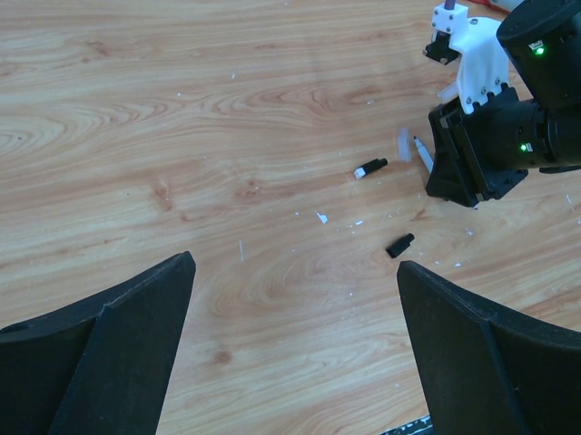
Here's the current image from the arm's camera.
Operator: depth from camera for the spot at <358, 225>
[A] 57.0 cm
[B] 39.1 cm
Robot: [B] 39.1 cm
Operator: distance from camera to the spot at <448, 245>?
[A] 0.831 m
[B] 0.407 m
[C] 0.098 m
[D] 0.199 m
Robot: [B] 0.407 m
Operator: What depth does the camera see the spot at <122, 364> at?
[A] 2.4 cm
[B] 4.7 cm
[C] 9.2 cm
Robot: [C] 9.2 cm
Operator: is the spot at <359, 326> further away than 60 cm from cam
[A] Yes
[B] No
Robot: [B] No
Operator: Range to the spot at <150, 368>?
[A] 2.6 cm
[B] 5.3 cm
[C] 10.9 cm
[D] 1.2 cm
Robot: [C] 10.9 cm
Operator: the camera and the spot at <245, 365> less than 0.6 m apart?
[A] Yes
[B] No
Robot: [A] Yes
